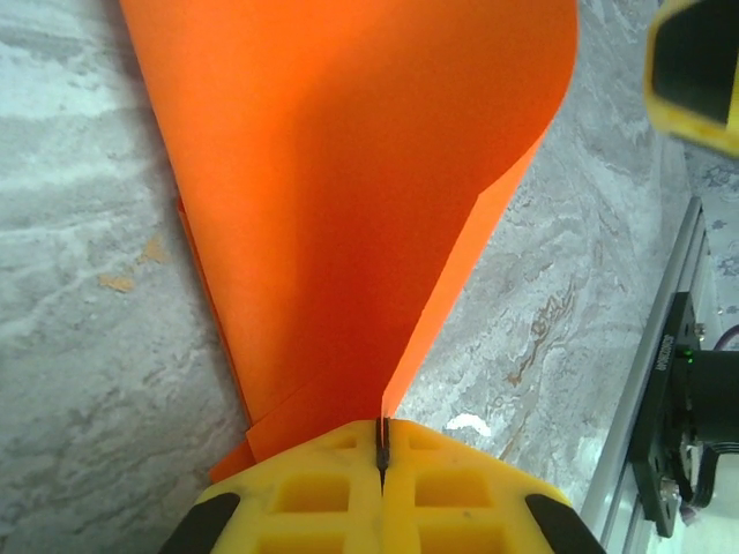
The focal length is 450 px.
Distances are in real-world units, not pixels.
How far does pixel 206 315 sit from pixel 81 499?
3.1 cm

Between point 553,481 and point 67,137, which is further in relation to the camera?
point 553,481

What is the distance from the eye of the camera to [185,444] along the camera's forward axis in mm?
74

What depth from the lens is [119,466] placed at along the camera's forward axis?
67mm

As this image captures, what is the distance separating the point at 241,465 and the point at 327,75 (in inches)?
2.87

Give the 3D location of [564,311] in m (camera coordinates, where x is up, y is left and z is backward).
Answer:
(-0.014, -0.082, -0.196)

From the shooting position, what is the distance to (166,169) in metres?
0.08

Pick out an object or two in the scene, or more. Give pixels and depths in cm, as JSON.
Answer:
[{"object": "paper", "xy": [346, 173], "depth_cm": 8.5}]

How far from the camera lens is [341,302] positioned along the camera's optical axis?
0.282ft

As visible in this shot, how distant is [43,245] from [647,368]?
32.2 centimetres

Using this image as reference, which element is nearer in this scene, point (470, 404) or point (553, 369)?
point (470, 404)

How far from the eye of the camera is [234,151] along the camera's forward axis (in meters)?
0.08

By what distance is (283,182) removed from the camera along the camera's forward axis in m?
0.08

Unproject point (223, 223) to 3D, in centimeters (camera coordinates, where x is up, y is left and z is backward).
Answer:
(0.9, 2.6, -7.7)

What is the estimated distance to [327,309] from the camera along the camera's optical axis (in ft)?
0.28

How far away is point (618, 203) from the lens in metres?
0.27

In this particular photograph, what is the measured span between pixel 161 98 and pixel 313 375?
54 millimetres

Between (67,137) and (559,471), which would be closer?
(67,137)
